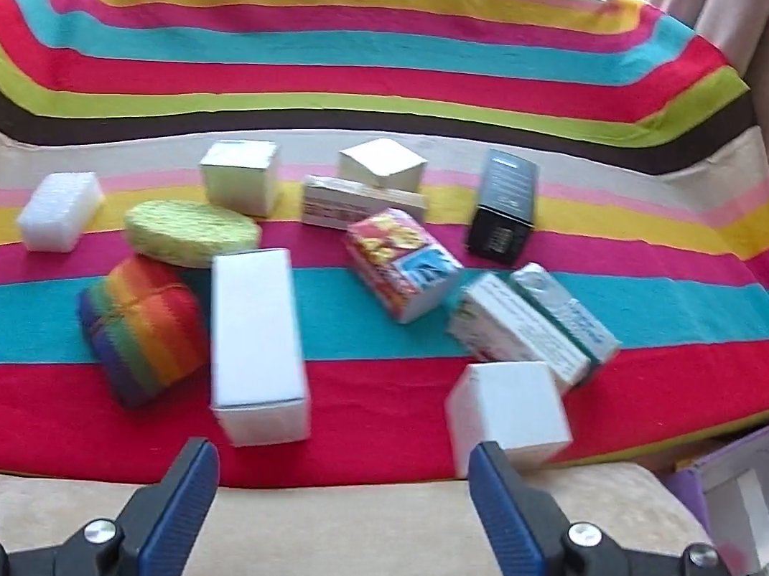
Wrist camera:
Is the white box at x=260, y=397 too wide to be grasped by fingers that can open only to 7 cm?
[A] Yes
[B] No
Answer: B
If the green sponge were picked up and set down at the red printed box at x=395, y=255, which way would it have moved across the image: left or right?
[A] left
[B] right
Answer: B
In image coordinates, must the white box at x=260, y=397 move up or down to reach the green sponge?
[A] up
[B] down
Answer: A
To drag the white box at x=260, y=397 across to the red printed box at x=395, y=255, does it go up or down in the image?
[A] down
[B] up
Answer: B
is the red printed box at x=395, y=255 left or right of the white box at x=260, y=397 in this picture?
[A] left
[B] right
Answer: B
